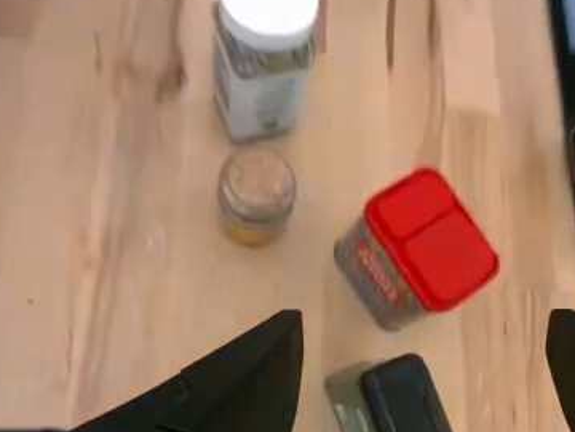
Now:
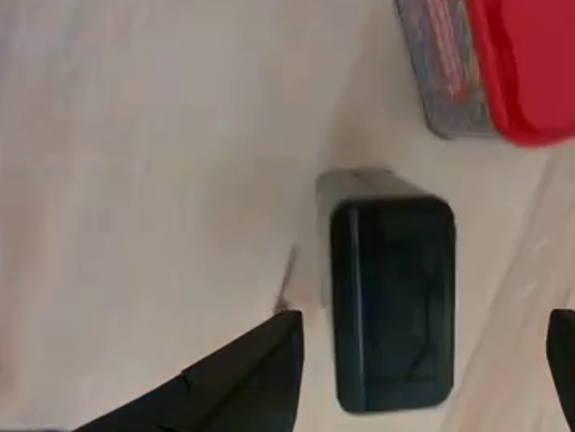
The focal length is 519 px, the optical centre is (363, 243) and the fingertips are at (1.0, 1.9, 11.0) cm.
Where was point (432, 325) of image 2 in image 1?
[436, 425]
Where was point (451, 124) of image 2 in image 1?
[395, 318]
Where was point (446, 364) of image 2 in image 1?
out of view
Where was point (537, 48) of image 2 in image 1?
[429, 263]
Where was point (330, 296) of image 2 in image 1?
out of view
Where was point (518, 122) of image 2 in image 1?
[435, 301]
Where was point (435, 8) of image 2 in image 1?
[367, 260]
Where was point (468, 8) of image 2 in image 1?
[389, 254]
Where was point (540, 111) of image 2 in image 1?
[443, 291]
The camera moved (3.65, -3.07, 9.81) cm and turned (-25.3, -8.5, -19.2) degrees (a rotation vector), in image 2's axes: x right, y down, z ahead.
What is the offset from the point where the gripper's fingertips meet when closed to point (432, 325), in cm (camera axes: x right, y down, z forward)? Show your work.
Same point in image 1: (436, 425)
Lens distortion: small
With the camera's turn undone = (436, 425) rotated by (25.3, 8.5, 19.2) degrees = (485, 220)
Shift in y = 220 − 325 = -105 px
Pixels from centre = 220 − 243 = -23 px
Depth = (focal length × move down − pixels from centre × move ahead) ÷ shift = (519 × (-3.07) − (-23) × 9.81) ÷ (-105) = (-1593.33 − (-225.63)) ÷ (-105) = -1367.7 ÷ (-105) = 13.0 cm
Right of the camera = (x − centre x) × depth ÷ focal length = (432 − 363) × 13.0 ÷ 519 = 1.7 cm
Down from the camera = (y − centre y) × depth ÷ focal length = (325 − 243) × 13.0 ÷ 519 = 2.1 cm
Offset = (right, down, depth) − fingertips = (1.7, 2.1, 13.0) − (1.0, 1.9, 11.0) = (0.7, 0.2, 2.0) cm
If I closed now, would that point be between the fingertips? no
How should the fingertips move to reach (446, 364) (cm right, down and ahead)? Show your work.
Same point in image 1: out of view, so can't triangulate
Depth by eye ≈ 13.6 cm
Right of the camera = (x − centre x) × depth ÷ focal length = (446 − 363) × 13.6 ÷ 519 = 2.2 cm
Down from the camera = (y − centre y) × depth ÷ focal length = (364 − 243) × 13.6 ÷ 519 = 3.2 cm
Offset = (right, down, depth) − fingertips = (2.2, 3.2, 13.6) − (1.0, 1.9, 11.0) = (1.2, 1.3, 2.6) cm
If I closed now, would that point be between the fingertips? no
